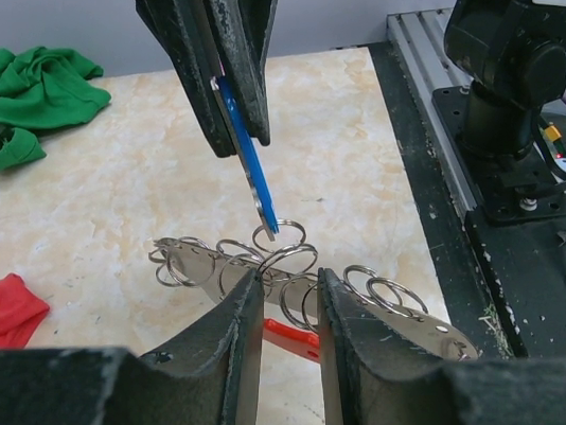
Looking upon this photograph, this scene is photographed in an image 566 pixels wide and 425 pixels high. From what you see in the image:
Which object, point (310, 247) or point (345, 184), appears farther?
point (345, 184)

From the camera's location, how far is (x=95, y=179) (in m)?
0.449

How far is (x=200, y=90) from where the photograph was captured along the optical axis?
10.5cm

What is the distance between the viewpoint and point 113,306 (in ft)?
1.105

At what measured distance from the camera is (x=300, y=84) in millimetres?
528

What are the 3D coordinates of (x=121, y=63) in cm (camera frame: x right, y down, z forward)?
(-25.6, -23.6, 66.2)

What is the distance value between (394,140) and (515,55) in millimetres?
153

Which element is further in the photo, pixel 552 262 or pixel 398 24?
pixel 398 24

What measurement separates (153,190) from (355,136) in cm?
22.0

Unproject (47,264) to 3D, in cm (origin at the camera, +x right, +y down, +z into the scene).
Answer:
(-21.5, 4.7, 37.6)

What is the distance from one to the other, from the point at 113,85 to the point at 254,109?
551mm

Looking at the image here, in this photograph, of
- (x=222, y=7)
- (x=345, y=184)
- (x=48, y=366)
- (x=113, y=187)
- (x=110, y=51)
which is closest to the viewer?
(x=48, y=366)

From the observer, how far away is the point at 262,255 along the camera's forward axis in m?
0.352

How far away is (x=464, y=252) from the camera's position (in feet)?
1.140

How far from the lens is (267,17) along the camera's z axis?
136 millimetres

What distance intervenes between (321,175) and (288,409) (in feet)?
0.730

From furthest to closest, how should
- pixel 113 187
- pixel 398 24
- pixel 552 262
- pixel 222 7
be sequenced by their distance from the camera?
pixel 398 24, pixel 113 187, pixel 552 262, pixel 222 7

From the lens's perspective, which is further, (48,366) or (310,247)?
(310,247)

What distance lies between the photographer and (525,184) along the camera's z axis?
34.6cm

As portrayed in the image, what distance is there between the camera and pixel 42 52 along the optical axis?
575 mm

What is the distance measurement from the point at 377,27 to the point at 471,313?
0.482m

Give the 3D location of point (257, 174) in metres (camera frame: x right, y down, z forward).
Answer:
(-0.007, -0.011, 0.116)

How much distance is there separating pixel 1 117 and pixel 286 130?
32.3 cm
